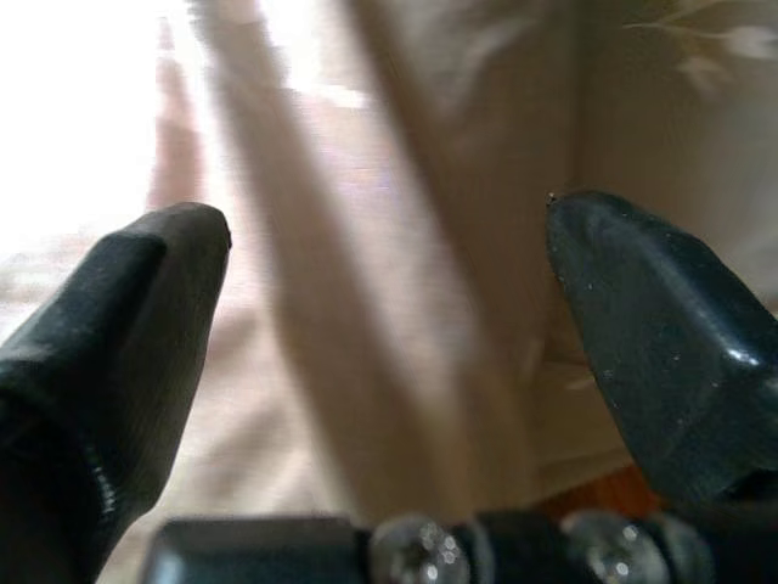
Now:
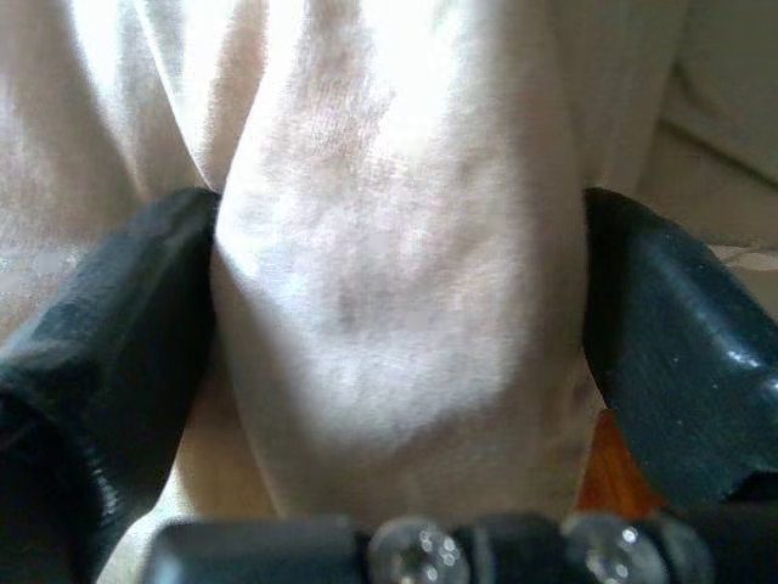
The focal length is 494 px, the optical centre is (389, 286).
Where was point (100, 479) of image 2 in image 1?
on the gripper
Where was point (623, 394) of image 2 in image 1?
on the gripper
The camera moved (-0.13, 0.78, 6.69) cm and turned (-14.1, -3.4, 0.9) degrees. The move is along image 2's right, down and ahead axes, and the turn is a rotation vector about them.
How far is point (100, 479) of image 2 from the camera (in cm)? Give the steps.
In image 1: it moves with the camera, so can't triangulate
Estimated depth ≈ 5.7 cm
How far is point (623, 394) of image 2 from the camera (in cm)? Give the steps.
In image 1: it moves with the camera, so can't triangulate
Estimated depth ≈ 7.1 cm
